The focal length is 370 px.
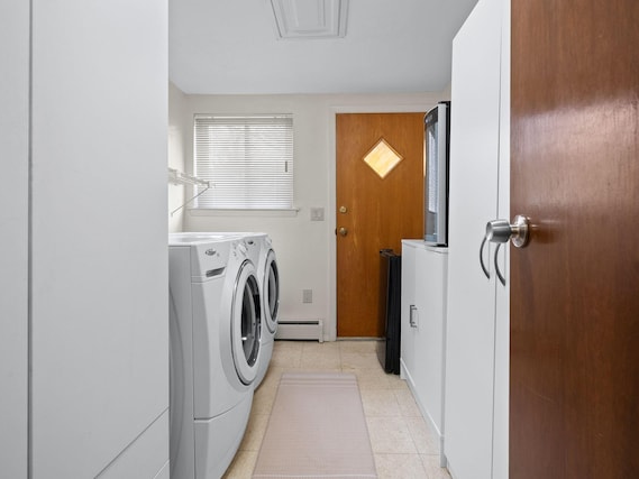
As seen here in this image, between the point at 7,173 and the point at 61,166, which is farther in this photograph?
the point at 61,166

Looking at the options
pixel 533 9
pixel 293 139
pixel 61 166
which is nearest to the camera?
pixel 61 166

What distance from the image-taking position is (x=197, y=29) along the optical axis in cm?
217

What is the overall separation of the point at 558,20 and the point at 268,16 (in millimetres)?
1859

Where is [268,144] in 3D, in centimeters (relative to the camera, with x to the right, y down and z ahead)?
(-46, -86, 331)

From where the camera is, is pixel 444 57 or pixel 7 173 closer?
pixel 7 173

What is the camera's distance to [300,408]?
6.57 ft

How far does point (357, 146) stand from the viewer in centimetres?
327

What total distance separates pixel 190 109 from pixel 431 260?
2616 millimetres

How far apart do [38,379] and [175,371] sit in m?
0.78

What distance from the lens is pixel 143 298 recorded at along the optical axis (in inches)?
28.7

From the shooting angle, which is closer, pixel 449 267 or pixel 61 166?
pixel 61 166

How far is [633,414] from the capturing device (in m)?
0.43

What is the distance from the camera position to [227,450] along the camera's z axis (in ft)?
4.46

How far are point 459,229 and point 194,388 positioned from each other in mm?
1066

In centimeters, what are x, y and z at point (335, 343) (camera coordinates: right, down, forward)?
(13, 91, 322)

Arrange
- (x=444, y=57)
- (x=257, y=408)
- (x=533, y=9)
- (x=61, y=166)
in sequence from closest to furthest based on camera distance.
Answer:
1. (x=61, y=166)
2. (x=533, y=9)
3. (x=257, y=408)
4. (x=444, y=57)

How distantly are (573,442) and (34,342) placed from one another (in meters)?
0.75

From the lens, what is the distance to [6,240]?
418 mm

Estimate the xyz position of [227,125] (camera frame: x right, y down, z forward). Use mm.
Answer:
(-838, -1039, 3306)

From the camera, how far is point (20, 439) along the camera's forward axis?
1.44 ft

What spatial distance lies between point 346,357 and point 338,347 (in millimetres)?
257

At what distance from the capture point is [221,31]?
2.21 m
